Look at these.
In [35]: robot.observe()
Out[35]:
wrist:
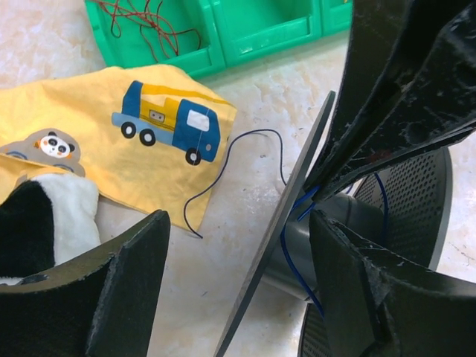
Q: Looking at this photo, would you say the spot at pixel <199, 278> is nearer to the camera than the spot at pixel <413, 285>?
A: no
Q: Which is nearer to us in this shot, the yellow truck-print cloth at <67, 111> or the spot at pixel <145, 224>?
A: the spot at pixel <145, 224>
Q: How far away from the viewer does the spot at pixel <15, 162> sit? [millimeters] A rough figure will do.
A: 324 mm
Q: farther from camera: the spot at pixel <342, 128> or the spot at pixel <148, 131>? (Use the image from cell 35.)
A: the spot at pixel <148, 131>
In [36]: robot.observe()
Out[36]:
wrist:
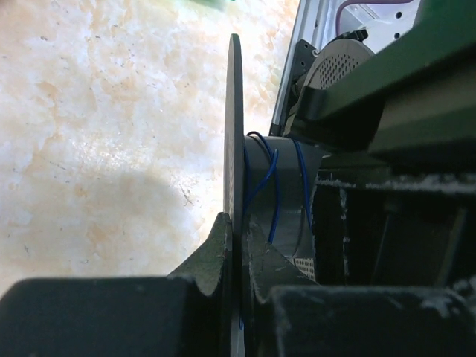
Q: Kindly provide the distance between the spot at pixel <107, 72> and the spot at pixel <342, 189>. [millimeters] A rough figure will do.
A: 355 mm
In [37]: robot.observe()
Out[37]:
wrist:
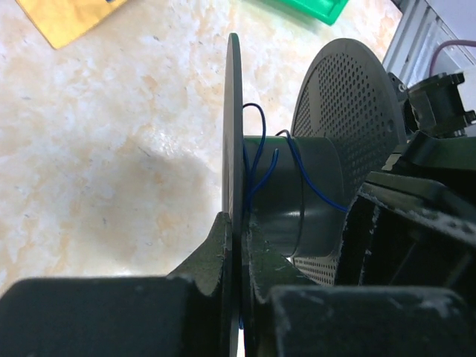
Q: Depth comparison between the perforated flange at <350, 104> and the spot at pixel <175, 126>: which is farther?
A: the spot at pixel <175, 126>
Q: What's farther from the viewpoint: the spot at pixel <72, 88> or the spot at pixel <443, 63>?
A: the spot at pixel <443, 63>
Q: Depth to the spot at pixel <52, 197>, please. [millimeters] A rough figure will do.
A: 317 mm
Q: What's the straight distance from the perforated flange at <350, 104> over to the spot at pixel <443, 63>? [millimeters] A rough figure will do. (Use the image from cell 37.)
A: 605 mm
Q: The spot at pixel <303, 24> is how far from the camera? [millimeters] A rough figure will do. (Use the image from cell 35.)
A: 368 mm
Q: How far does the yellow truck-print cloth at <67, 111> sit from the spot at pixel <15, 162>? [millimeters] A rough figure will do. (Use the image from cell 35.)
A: 73 mm
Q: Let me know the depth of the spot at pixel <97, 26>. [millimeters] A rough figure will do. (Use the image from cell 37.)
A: 355 mm
